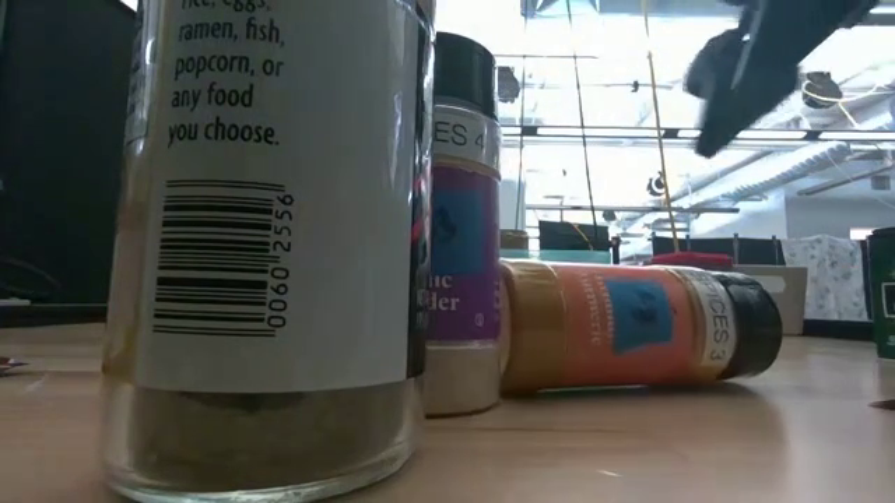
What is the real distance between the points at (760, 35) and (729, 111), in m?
0.07
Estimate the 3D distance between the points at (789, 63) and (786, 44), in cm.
0.9
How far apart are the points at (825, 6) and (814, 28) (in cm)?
0.9
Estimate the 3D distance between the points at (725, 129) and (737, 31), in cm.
7.0
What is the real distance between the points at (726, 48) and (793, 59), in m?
0.10
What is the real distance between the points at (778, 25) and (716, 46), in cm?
11.2
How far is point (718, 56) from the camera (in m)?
0.28
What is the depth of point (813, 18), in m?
0.19
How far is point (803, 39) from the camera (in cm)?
19.2
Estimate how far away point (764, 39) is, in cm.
19.7
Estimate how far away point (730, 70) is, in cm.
27.1
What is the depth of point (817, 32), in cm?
19.1
